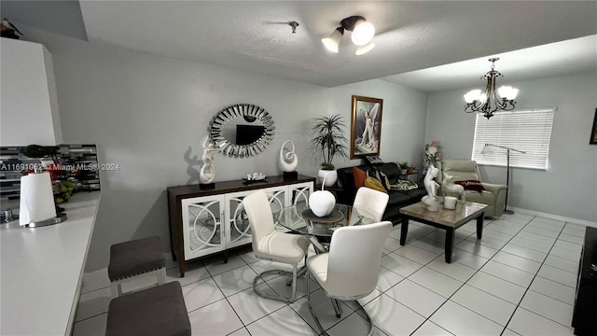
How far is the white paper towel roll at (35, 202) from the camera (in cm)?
137.4
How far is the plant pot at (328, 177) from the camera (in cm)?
356.6
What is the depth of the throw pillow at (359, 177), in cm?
367.0
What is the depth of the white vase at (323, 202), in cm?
202.5
